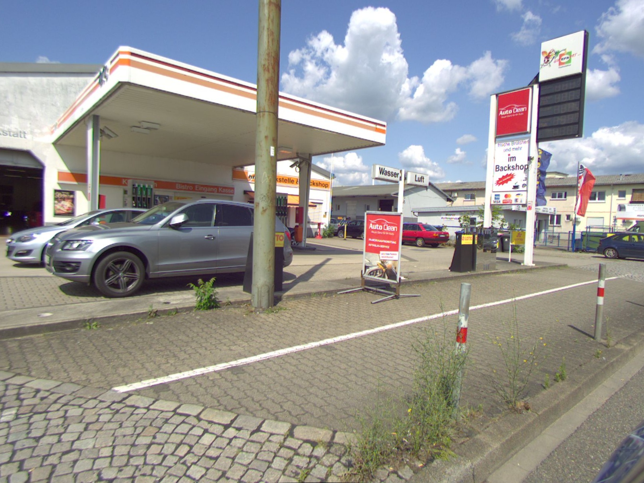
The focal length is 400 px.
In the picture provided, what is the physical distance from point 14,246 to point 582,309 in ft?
39.1

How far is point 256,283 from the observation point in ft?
19.2

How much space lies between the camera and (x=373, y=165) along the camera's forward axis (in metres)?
8.40

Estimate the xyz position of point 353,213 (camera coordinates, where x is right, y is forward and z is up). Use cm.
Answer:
(496, 6152, 414)

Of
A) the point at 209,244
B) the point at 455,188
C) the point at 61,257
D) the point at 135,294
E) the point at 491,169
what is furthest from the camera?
the point at 455,188

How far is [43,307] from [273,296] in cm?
304

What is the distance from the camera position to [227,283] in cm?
812

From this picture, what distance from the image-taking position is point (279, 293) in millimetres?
6606

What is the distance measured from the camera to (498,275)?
10904 millimetres

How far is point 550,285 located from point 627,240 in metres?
15.0

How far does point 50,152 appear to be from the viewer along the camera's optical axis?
59.5 feet

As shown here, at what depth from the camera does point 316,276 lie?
377 inches

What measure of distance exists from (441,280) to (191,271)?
5.66 m

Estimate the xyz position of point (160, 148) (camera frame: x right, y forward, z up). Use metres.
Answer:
(-7.58, 18.68, 4.21)

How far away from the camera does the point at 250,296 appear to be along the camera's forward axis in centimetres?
618

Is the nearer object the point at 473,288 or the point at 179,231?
the point at 179,231

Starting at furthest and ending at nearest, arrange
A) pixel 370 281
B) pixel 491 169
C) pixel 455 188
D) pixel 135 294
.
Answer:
pixel 455 188
pixel 491 169
pixel 370 281
pixel 135 294

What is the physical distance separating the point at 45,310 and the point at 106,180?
16713 millimetres

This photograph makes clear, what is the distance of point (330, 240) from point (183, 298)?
1942cm

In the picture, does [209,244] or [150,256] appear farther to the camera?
[209,244]

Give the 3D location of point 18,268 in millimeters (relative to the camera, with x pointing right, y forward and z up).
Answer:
(-7011, 9229, -603)

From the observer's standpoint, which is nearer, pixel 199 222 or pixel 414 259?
pixel 199 222

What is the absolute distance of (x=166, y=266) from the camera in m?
6.86
